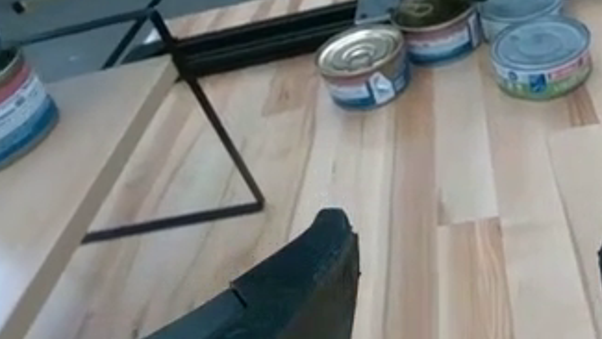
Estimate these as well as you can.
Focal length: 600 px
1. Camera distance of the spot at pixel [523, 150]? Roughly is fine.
About 17 inches.
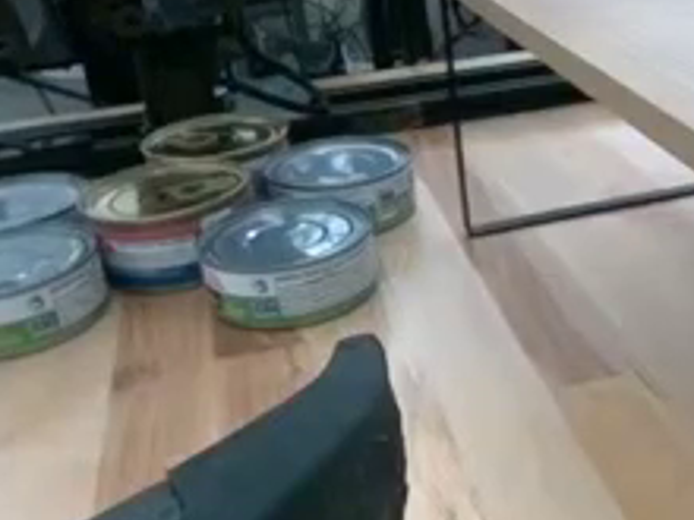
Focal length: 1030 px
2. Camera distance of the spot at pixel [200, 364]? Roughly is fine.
About 19 inches.
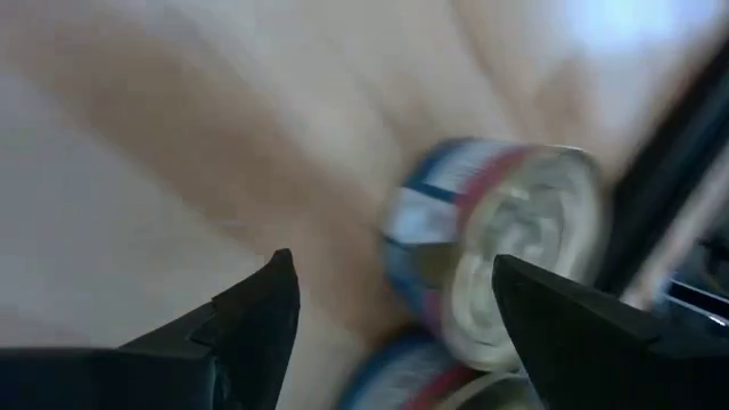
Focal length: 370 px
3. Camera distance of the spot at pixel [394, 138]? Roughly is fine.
About 5 inches.
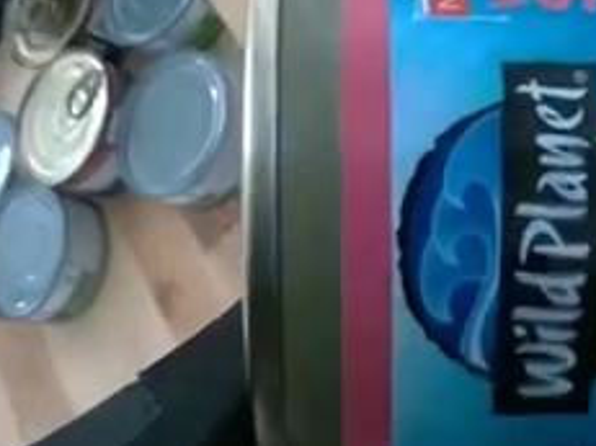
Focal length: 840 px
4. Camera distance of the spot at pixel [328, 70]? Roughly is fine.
About 3 inches.
